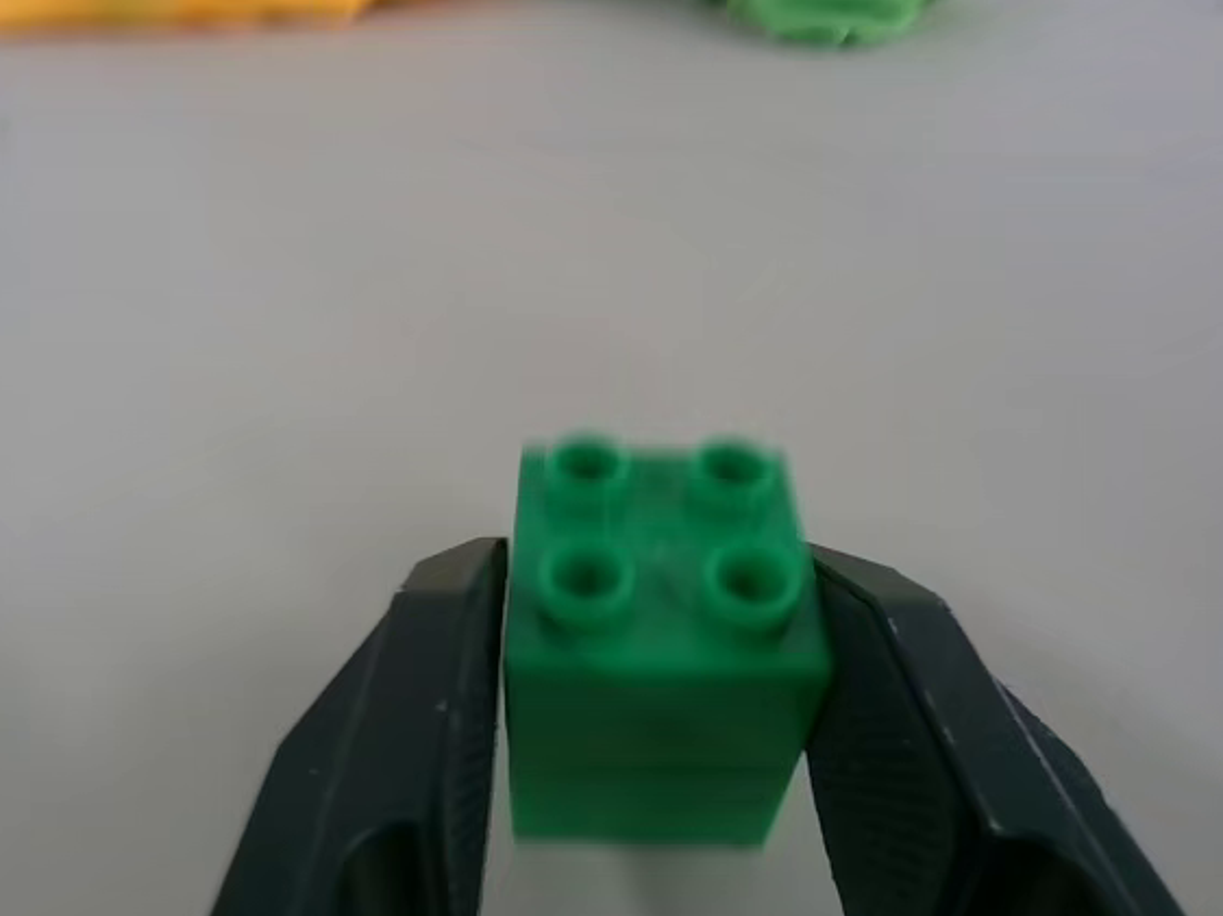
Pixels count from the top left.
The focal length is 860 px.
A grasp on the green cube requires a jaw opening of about 3 centimetres.
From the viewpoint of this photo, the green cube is 8 centimetres away.
